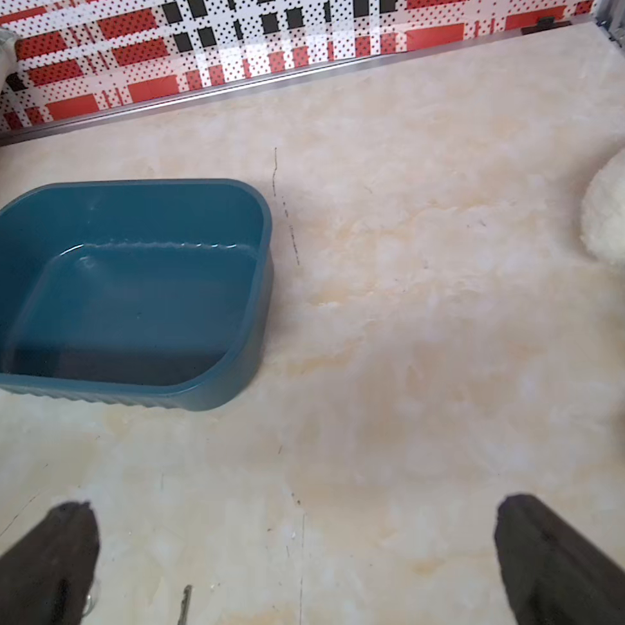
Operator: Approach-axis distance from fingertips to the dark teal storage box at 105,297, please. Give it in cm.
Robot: The dark teal storage box at 105,297 is 27.2 cm ahead.
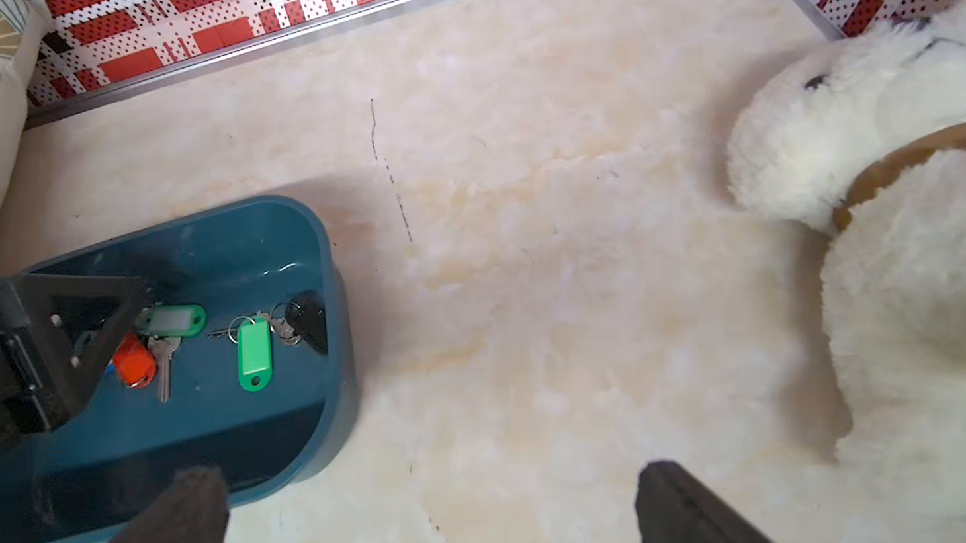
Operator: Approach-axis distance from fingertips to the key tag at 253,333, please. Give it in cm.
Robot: The key tag at 253,333 is 19.1 cm ahead.
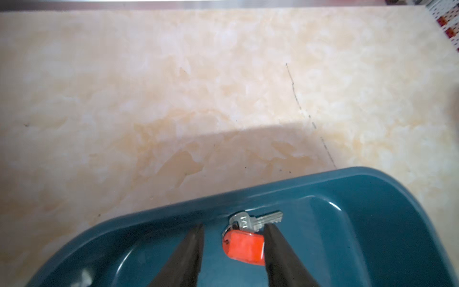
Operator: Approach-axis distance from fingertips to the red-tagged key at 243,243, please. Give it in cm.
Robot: The red-tagged key at 243,243 is 2.5 cm ahead.
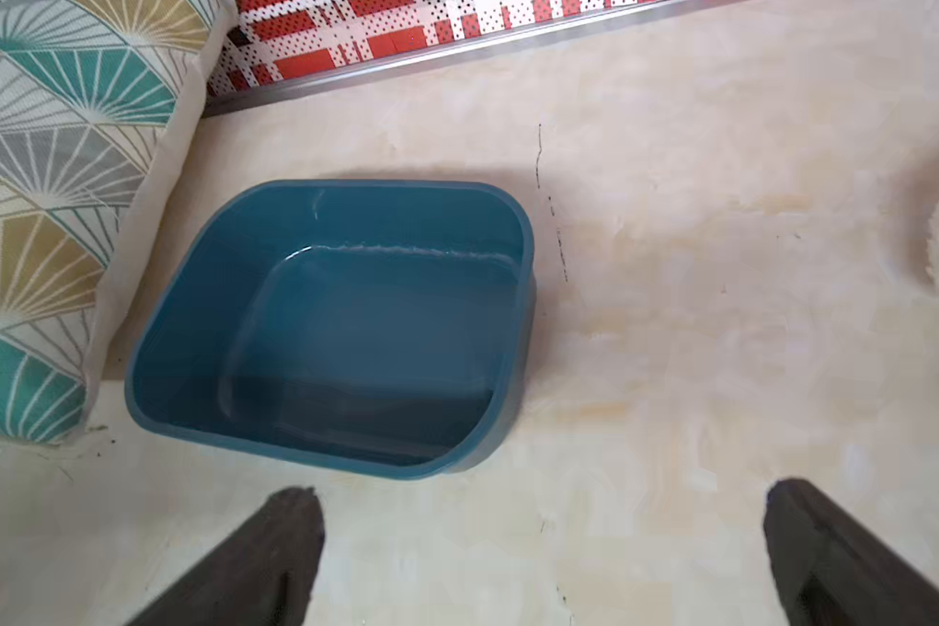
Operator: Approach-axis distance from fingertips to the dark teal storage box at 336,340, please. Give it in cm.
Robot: The dark teal storage box at 336,340 is 21.9 cm ahead.
